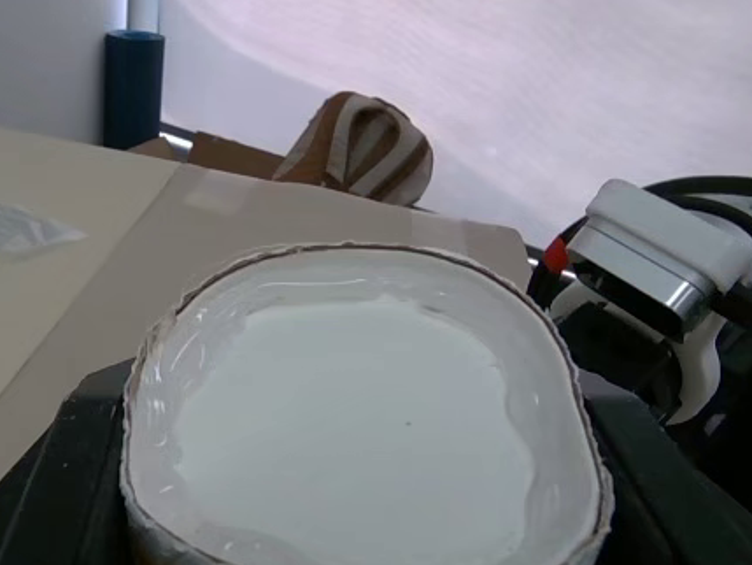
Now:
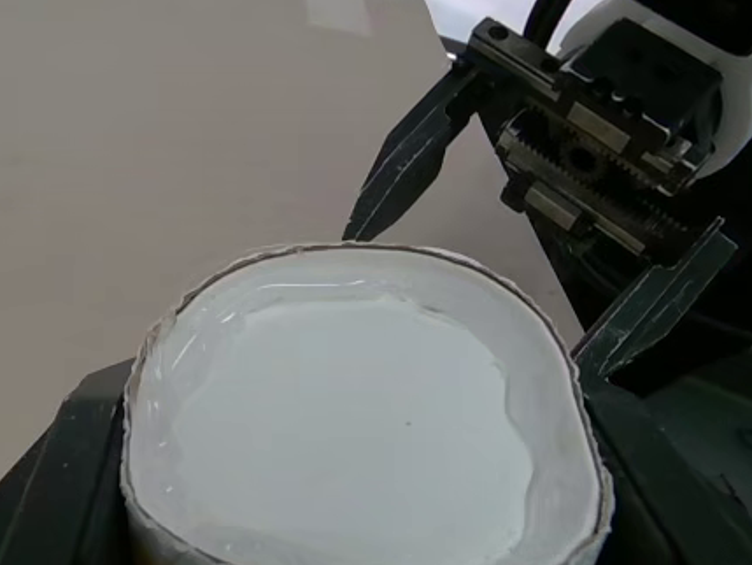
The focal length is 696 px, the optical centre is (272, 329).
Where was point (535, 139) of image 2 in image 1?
hidden
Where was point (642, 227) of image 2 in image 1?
hidden
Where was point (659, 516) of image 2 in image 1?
on the gripper
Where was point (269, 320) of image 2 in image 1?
moved
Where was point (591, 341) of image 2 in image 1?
out of view
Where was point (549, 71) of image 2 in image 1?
hidden
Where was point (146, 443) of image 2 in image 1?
on the gripper
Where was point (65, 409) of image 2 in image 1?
on the gripper
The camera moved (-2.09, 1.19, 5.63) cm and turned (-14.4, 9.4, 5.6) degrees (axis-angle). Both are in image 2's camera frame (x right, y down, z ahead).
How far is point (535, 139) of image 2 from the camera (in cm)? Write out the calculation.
In image 1: hidden, so can't triangulate
Depth ≈ 21.0 cm
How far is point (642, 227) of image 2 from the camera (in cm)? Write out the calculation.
In image 1: hidden, so can't triangulate
Depth ≈ 19.8 cm
